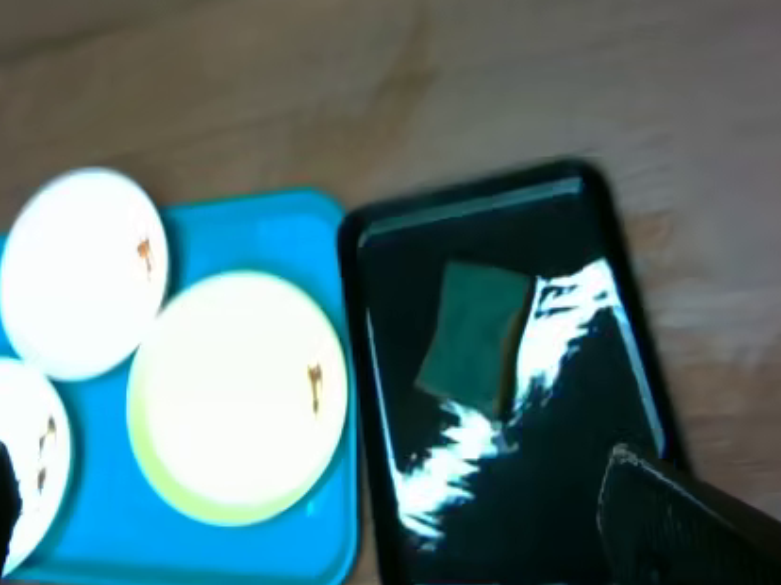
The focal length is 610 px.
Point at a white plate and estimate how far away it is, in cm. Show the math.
Pixel: (82, 282)
Edge pixels: (26, 360), (138, 186)
Apparent span = √((138 − 26)² + (360 − 186)²) = 207 px
True span ≈ 19.0 cm
Depth = focal length × true span ÷ apparent span = 610 × 19.0 ÷ 207 = 56.0 cm
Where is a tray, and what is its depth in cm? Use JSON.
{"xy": [119, 544], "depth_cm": 48.4}
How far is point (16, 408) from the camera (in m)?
0.56
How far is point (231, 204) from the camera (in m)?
0.53
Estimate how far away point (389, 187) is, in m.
0.49
